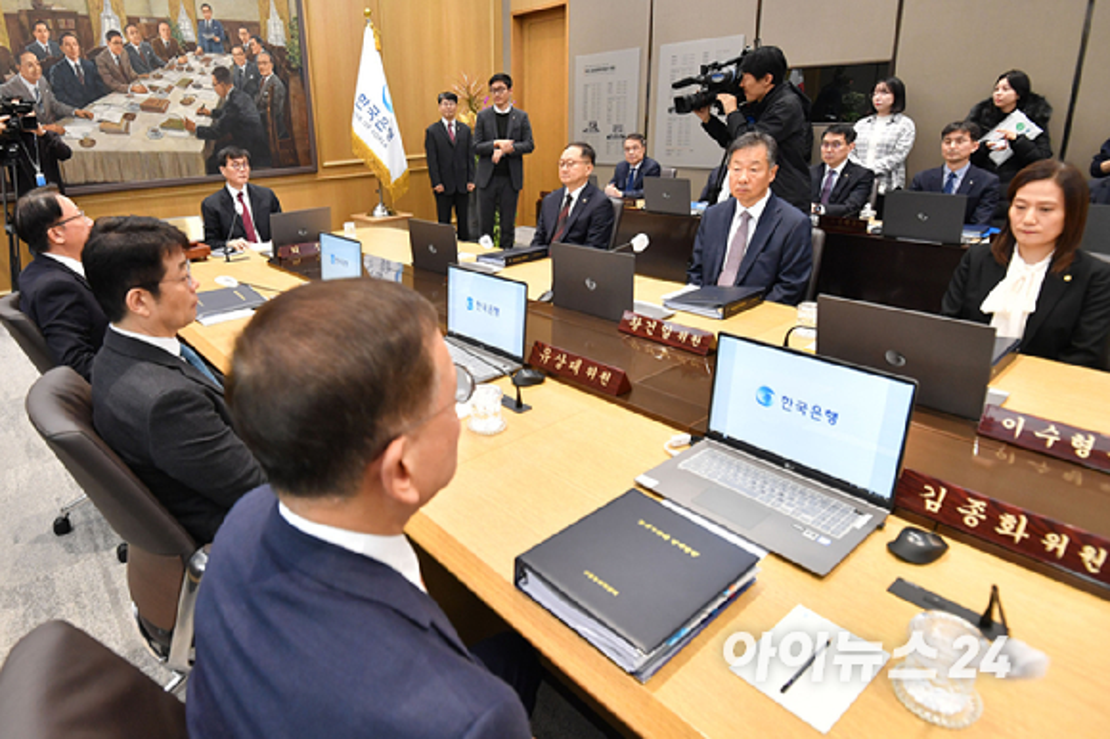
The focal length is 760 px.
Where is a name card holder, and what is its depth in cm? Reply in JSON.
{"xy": [1005, 525], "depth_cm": 127.9}
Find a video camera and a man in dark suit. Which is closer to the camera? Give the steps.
Video camera: pixel (710, 85), depth ≈ 367.2 cm
Man in dark suit: pixel (345, 537), depth ≈ 87.6 cm
Compare the depths: 87.6 < 367.2
Closer to the camera: man in dark suit
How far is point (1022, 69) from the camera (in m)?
4.275
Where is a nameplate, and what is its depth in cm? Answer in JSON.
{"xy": [578, 368], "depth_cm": 192.2}
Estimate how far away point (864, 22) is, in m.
4.736
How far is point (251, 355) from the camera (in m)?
0.834
